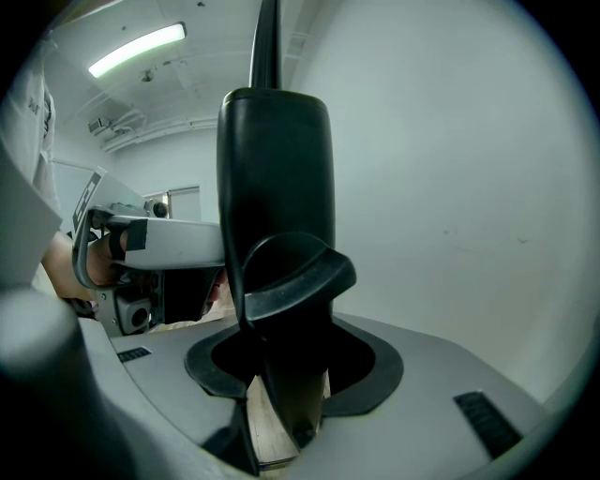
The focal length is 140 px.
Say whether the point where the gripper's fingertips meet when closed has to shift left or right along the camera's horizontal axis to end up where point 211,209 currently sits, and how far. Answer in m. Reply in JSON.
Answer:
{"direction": "left", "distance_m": 1.506}

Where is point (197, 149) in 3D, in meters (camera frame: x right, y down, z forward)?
(-1.820, -1.628, 1.933)

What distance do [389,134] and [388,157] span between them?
0.275 feet

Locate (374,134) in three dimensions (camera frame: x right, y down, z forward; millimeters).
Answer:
(272, -389, 410)

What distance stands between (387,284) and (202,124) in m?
3.036

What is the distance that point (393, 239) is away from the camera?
43.2 centimetres

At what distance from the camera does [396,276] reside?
0.430m

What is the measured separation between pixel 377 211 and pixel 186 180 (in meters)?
2.902

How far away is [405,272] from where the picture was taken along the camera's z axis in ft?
1.325

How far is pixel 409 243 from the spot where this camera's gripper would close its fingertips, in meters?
0.462

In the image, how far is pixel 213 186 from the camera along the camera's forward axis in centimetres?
212.2

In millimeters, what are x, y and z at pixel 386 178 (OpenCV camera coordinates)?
(297, -214, 417)

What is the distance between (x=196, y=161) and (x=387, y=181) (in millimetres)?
2885

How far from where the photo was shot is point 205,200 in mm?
2122

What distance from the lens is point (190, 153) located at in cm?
191.7

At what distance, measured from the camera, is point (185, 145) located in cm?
186.1

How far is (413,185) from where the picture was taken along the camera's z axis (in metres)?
0.352

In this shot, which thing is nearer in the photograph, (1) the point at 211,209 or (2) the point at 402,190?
(2) the point at 402,190

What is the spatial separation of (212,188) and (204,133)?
108.2 centimetres

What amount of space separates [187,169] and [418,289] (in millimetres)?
3200

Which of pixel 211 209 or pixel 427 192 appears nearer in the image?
pixel 427 192

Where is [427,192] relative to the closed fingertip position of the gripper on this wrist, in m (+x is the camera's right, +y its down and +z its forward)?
(0.385, -0.197, 0.219)

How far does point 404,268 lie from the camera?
1.336 ft

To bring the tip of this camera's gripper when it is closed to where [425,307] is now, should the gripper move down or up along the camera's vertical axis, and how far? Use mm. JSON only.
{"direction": "down", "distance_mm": 168}
